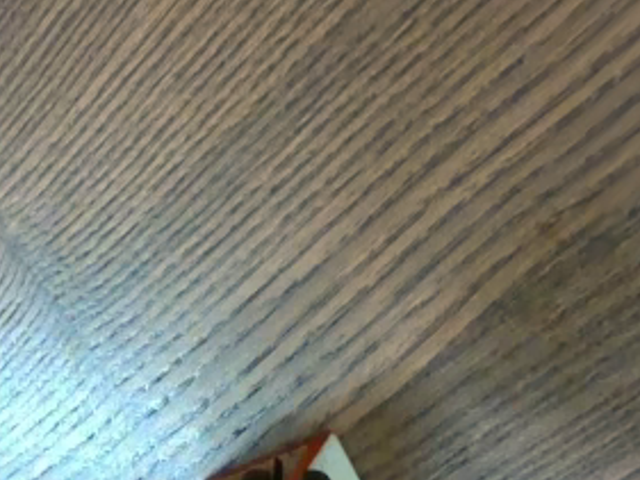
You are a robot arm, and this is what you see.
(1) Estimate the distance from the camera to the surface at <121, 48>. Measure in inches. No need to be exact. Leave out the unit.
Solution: 5
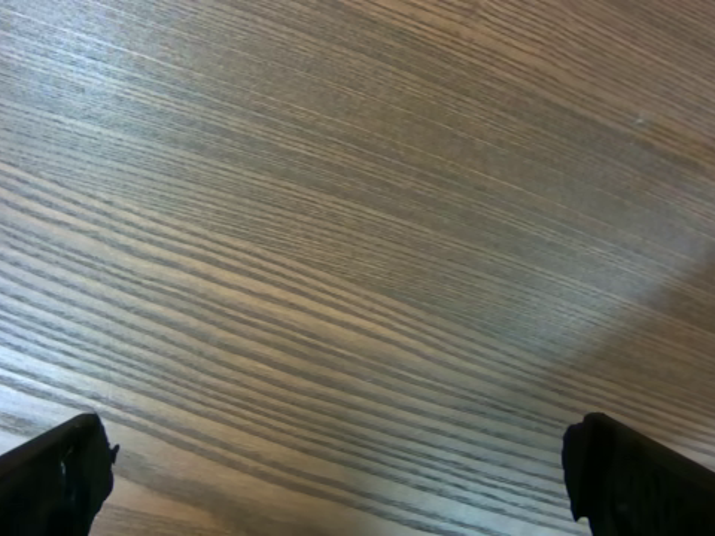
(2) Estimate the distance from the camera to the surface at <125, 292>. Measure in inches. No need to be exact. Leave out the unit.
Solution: 9
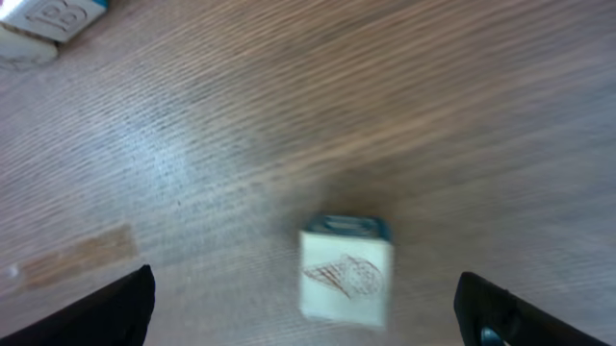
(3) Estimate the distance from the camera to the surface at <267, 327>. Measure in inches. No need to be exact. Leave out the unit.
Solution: 6
